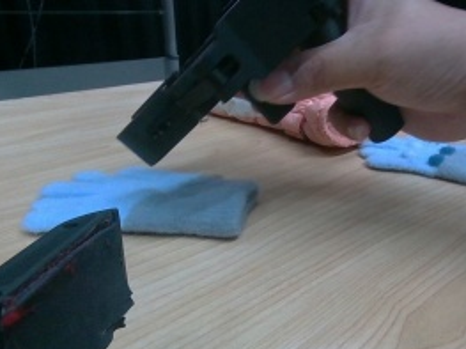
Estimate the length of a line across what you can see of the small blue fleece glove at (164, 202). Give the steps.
Physical span ≈ 13.5 cm
Edges: (38, 199), (253, 205)
Span in the image = √((253 - 38)² + (205 - 199)²) = 215 px
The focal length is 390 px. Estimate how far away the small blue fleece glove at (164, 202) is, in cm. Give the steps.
Distance = focal length · physical span / span in the image = 390 · 13.5 / 215 = 24.5 cm
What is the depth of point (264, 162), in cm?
31.2
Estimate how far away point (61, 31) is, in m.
1.406
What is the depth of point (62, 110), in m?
0.400
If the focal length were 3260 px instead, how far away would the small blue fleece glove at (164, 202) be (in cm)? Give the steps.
Distance = focal length · physical span / span in the image = 3260 · 13.5 / 215 = 204.7 cm
